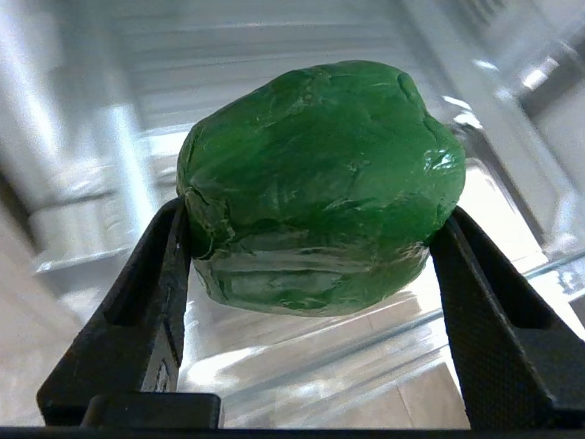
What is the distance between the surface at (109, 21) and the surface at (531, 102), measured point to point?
17.9 inches.
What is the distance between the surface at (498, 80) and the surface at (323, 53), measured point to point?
8.2 inches.
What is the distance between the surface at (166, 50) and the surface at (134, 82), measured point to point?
1.9 inches.
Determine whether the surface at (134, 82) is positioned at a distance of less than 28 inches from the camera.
Yes.
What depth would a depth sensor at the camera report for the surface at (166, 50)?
15.8 inches.
